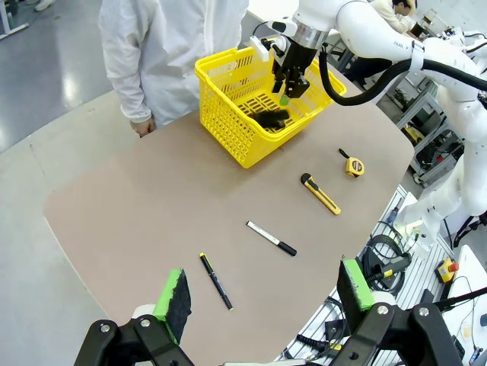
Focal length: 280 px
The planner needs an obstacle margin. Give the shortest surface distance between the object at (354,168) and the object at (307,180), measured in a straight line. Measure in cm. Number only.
12.8
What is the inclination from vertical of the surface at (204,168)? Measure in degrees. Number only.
90
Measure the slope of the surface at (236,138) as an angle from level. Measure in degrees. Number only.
82
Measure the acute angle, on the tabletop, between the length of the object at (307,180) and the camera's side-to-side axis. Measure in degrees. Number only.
44
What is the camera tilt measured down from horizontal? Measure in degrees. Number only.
57
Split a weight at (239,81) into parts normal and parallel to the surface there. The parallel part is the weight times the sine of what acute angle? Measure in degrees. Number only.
83
